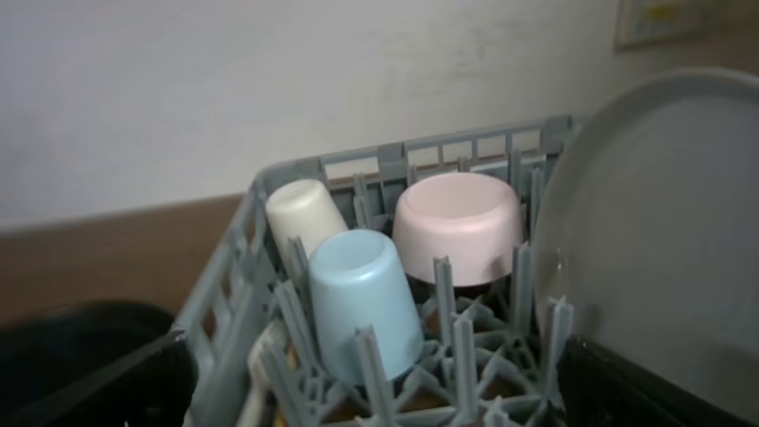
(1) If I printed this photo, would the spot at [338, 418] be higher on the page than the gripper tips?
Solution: no
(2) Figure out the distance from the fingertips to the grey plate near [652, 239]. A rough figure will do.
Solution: 195 millimetres
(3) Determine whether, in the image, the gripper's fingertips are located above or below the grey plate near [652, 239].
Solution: below
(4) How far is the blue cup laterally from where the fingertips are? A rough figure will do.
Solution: left by 9 millimetres
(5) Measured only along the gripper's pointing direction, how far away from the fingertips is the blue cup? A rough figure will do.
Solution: 114 millimetres
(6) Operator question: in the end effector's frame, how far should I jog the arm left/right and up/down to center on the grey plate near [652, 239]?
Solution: right by 153 millimetres / down by 30 millimetres
